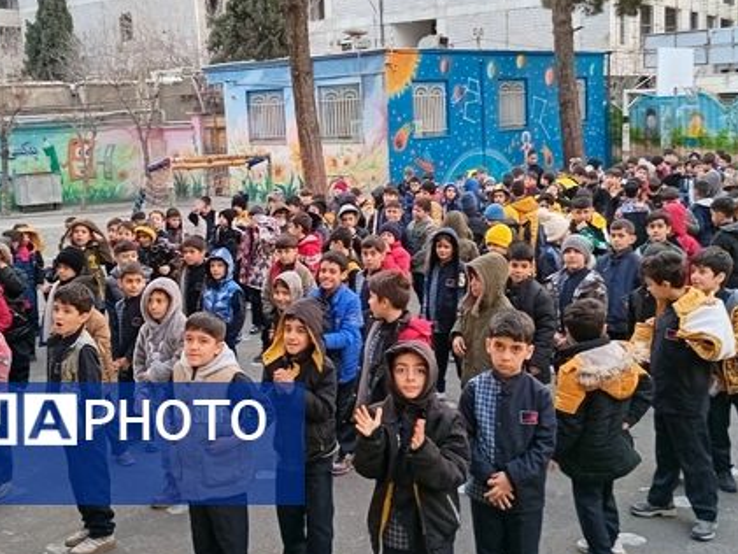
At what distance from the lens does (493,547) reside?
3.84 metres

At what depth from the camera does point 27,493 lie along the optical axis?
5.72 m

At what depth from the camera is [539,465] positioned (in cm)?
370

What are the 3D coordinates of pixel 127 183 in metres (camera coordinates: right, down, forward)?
(-8.63, -3.35, 29.94)

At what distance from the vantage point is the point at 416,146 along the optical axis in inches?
829

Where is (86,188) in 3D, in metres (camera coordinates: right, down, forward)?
(-9.72, -3.05, 28.84)

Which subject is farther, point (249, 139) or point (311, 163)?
point (249, 139)

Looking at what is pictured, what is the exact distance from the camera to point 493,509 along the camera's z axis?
380 cm

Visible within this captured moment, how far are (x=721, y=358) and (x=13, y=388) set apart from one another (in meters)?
4.73

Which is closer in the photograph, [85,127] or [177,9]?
[85,127]

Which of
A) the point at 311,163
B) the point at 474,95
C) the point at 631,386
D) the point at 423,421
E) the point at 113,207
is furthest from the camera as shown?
the point at 113,207

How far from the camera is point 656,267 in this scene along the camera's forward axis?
4.71 metres

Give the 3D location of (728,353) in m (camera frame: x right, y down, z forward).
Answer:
(1.92, 0.41, 4.65)

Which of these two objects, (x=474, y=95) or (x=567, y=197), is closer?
(x=567, y=197)

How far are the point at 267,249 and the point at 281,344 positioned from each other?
4.86 metres

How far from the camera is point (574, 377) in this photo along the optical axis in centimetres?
401

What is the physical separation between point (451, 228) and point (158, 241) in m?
3.48

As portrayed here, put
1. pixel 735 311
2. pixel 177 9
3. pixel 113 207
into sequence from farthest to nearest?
1. pixel 177 9
2. pixel 113 207
3. pixel 735 311

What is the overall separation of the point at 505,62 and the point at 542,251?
16277 millimetres

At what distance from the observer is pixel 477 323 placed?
5.28 metres

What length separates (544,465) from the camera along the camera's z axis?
3735 millimetres

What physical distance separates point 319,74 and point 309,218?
44.9 feet

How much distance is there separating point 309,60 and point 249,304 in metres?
6.20
